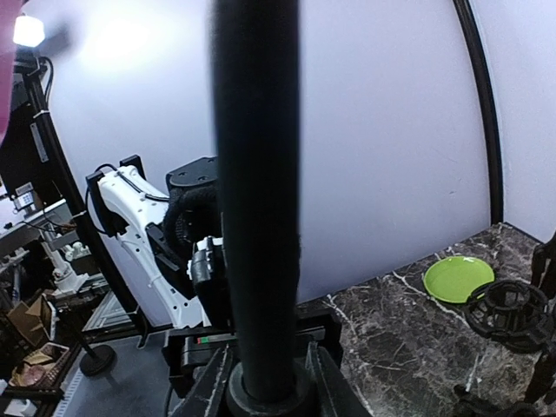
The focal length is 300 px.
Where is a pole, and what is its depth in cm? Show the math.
Position in the image: (256, 201)
Opposite edges: (221, 210), (298, 206)
Span in the image = √((298 − 221)² + (210 − 206)²) = 77 px
Actual span ≈ 1.2 cm
Distance from the camera = focal length × actual span / span in the image = 300 × 1.2 / 77 = 4.7 cm
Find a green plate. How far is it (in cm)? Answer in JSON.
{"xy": [457, 278], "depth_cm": 52.4}
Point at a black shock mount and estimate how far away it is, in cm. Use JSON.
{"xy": [511, 314], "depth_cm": 21.0}
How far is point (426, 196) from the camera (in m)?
0.655
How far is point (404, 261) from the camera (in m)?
0.704
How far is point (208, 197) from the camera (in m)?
0.182
